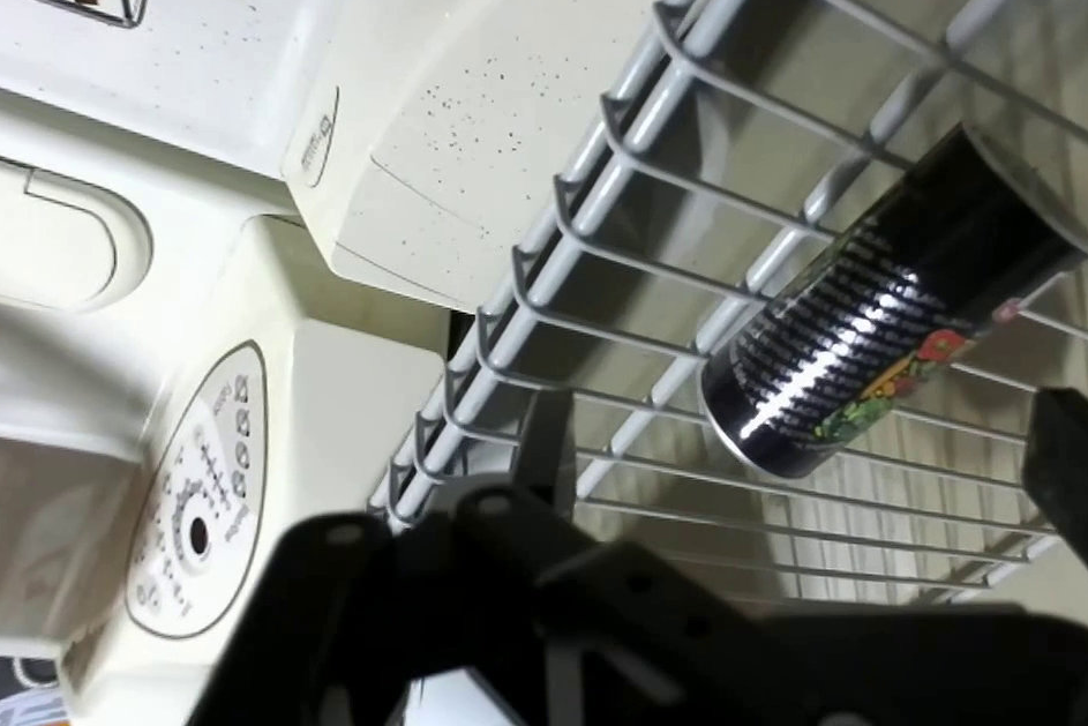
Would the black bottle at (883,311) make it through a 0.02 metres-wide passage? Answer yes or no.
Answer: no
